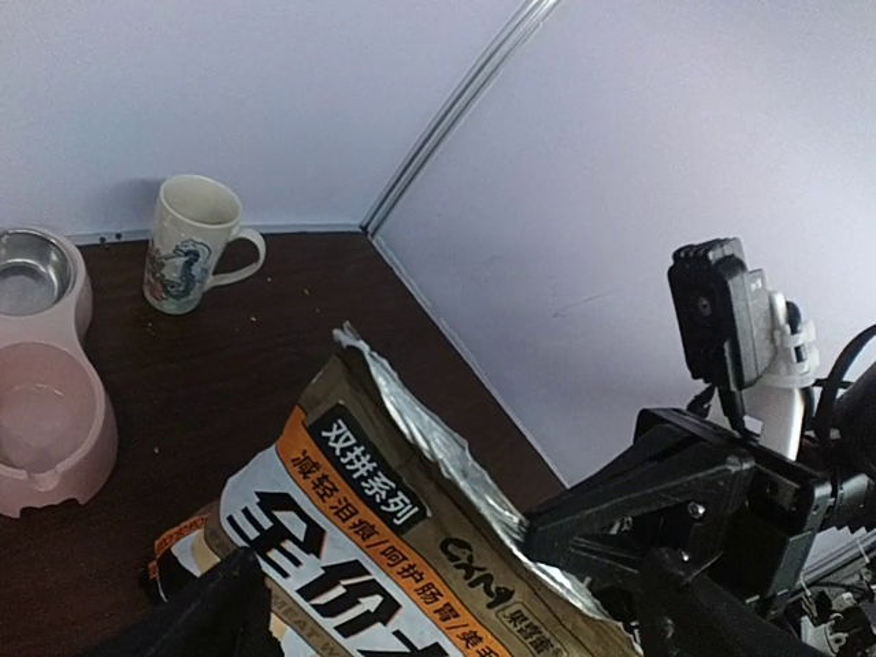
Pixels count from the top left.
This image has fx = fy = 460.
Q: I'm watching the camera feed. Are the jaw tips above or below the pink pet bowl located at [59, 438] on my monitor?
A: In the 2D image, the jaw tips are below the pink pet bowl located at [59, 438].
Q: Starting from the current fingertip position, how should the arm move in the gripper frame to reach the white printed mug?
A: That's 26.9 cm left, 0.6 cm up and 33.8 cm forward.
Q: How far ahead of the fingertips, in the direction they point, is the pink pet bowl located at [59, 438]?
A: Approx. 16.9 cm.
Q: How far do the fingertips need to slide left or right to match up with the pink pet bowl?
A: For the pink pet bowl: 34.2 cm left.
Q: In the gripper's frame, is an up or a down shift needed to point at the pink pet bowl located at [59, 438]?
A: In the end effector's frame, pointing straight at the pink pet bowl located at [59, 438] requires the gripper to move down.
